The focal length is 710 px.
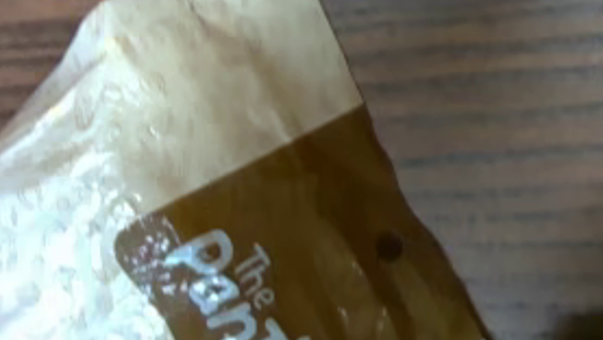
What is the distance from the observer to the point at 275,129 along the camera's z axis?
16.1 centimetres

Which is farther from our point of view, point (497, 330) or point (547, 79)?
point (497, 330)

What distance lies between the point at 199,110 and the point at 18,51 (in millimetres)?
62

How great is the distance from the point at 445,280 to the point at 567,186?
0.039 m

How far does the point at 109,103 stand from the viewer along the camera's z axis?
156 mm

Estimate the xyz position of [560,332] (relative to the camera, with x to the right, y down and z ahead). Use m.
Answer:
(0.068, 0.043, 0.177)

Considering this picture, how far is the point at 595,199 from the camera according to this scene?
16.6cm

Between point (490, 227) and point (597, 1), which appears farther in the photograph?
point (490, 227)

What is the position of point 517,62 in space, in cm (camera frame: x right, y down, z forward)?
(5.1, -2.6, 16.2)

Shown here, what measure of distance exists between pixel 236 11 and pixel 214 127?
0.027 m

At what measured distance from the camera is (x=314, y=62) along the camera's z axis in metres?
0.167

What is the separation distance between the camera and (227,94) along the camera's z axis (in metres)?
0.159

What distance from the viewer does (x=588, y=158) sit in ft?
0.536

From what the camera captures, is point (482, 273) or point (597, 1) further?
point (482, 273)

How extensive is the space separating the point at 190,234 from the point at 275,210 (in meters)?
0.018

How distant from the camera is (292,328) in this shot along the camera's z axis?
161mm

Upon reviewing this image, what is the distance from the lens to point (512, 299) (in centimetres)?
17.8

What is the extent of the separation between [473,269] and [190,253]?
71 millimetres

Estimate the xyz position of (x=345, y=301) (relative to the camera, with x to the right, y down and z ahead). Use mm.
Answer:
(11, 30, 165)

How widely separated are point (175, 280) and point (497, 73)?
8.6 cm

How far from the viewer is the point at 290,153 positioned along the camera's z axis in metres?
0.162
